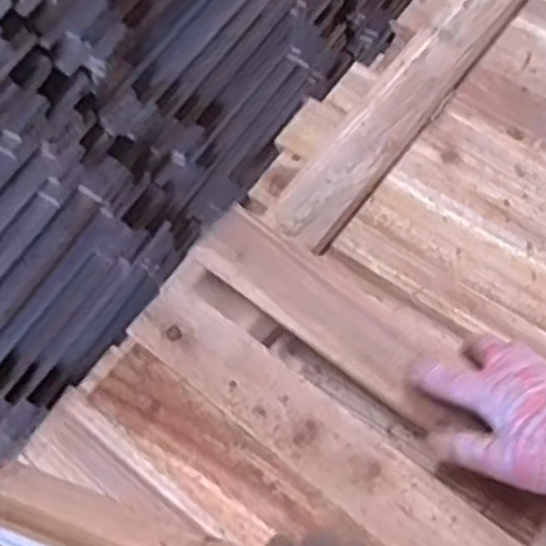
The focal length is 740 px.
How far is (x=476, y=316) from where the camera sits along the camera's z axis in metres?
0.64

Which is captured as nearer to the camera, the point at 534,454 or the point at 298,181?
the point at 534,454

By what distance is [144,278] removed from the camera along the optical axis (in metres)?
1.34

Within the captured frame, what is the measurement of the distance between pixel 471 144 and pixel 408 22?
167 mm

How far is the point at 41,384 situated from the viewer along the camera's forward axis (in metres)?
1.29

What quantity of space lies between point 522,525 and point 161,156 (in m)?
0.86

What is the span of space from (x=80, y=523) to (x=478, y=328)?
347 millimetres

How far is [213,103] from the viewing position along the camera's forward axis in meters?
1.28

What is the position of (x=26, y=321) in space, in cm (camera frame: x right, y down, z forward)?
(-36.3, 7.2, 117.7)

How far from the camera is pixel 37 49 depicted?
92.7cm

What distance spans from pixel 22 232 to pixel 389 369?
2.200ft

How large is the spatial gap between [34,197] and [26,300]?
0.17 m

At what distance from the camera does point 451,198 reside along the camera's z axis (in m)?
0.69

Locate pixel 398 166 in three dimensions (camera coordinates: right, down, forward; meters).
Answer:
(0.122, -0.104, 0.707)

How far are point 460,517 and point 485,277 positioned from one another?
0.706 feet

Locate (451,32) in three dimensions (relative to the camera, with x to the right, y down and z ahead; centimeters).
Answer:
(18.3, -24.7, 73.6)

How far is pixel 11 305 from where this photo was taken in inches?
44.52

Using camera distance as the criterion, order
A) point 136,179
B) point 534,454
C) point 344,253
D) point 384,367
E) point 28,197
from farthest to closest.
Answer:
point 136,179 > point 28,197 > point 344,253 > point 384,367 > point 534,454

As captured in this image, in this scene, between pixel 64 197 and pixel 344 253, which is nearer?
pixel 344 253

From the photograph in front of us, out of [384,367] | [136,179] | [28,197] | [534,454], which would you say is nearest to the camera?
[534,454]

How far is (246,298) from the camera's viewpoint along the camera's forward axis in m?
0.66

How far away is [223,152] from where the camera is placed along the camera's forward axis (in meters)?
1.36

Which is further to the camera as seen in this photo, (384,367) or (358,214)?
(358,214)
